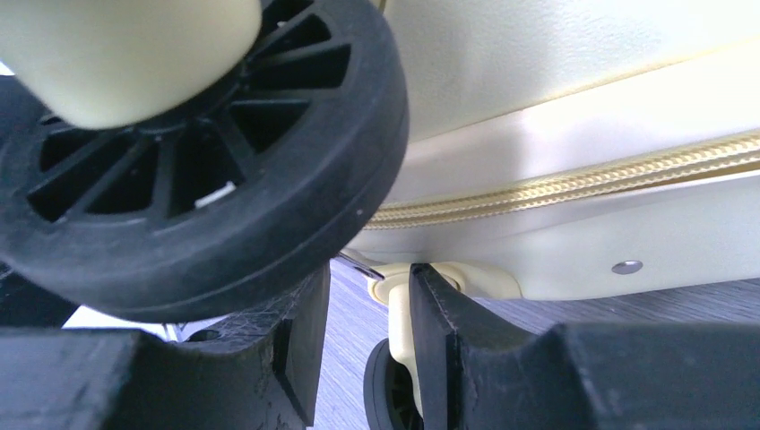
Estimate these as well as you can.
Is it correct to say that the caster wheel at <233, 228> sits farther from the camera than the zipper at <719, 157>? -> no
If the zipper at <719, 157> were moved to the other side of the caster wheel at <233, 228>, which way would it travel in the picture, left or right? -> left
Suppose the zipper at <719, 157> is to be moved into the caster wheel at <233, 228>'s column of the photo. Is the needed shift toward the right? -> no
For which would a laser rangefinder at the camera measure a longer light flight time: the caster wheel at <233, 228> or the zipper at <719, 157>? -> the zipper
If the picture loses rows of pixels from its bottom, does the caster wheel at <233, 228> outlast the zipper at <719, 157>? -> no
